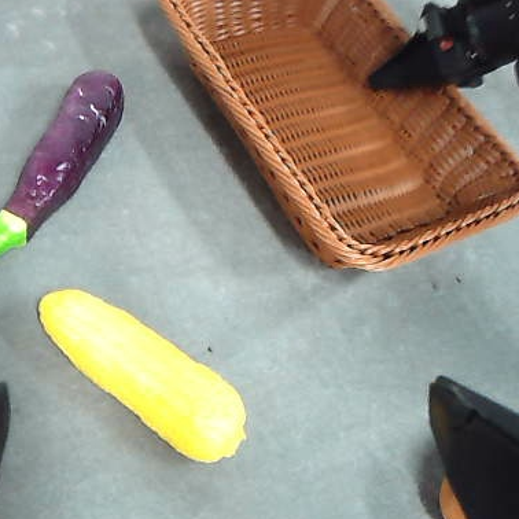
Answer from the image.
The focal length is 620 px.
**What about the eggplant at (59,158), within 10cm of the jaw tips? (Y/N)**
N.

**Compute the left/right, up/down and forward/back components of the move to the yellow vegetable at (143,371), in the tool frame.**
Left: 4.1cm, down: 9.1cm and forward: 17.4cm.

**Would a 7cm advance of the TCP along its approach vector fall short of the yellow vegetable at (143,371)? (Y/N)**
Y.

